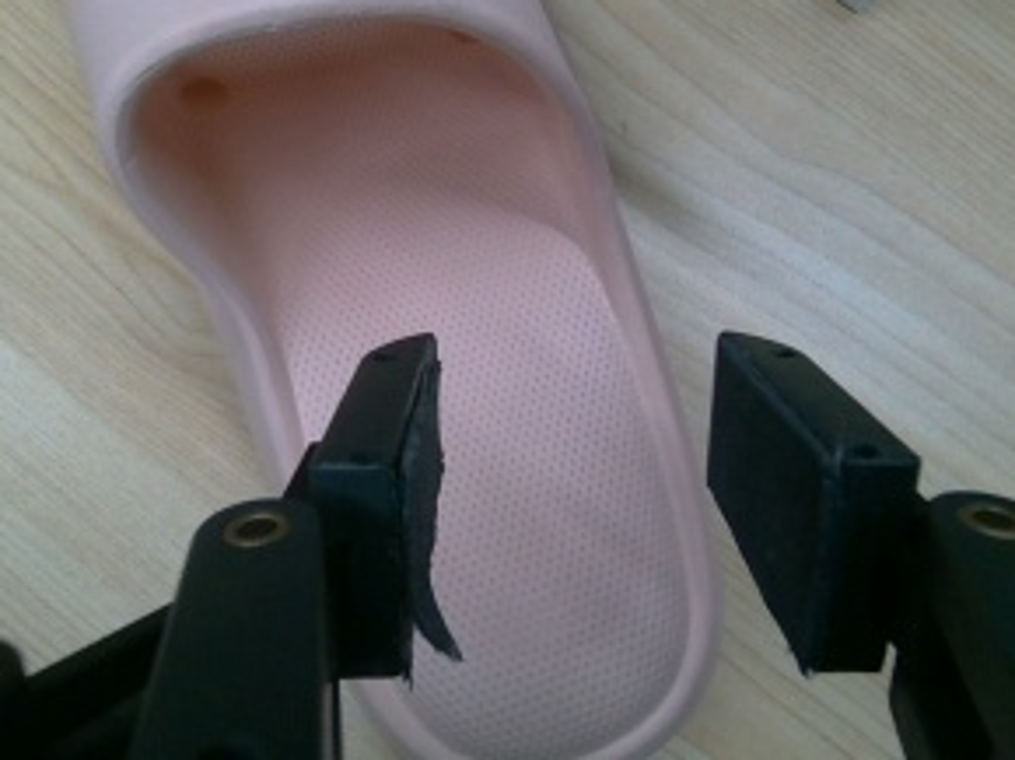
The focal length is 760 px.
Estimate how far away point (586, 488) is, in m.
0.154
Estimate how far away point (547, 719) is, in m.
0.148
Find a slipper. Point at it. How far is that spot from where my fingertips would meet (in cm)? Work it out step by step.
Where the fingertips would meet: pixel (573, 383), depth ≈ 11.2 cm
Slipper: pixel (348, 131), depth ≈ 17.8 cm
Forward = object depth - fingertip depth = 17.8 - 11.2 = 6.6 cm
Right of the fingertips ≈ -4.7 cm
Down from the fingertips ≈ -5.5 cm
Straight-line distance = sqrt(forward^2 + right^2 + down^2) = sqrt(6.6^2 + (-4.7)^2 + (-5.5)^2) = 9.8 cm
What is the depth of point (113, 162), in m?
0.121
